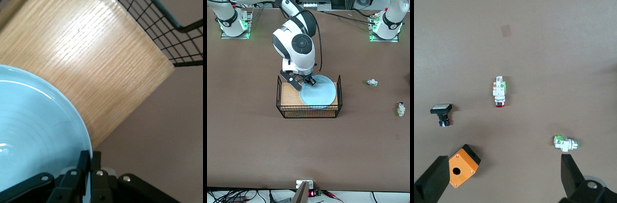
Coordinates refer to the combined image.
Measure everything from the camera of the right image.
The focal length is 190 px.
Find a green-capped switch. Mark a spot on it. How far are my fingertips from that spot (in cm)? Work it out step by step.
Where the fingertips would meet: at (506, 159), depth: about 16.4 cm
Green-capped switch: at (565, 143), depth: about 50.7 cm
Forward = object depth - fingertip depth = 50.7 - 16.4 = 34.3 cm
Right of the fingertips: about 13.8 cm
Down from the fingertips: about 8.6 cm
Total distance = sqrt(forward^2 + right^2 + down^2) = sqrt(34.3^2 + 13.8^2 + 8.6^2) = 38.0 cm
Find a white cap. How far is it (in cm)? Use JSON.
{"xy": [441, 113], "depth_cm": 51.6}
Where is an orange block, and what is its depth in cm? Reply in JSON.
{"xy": [463, 166], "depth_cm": 50.2}
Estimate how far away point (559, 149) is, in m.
0.548
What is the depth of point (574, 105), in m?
0.526
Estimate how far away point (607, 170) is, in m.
0.550
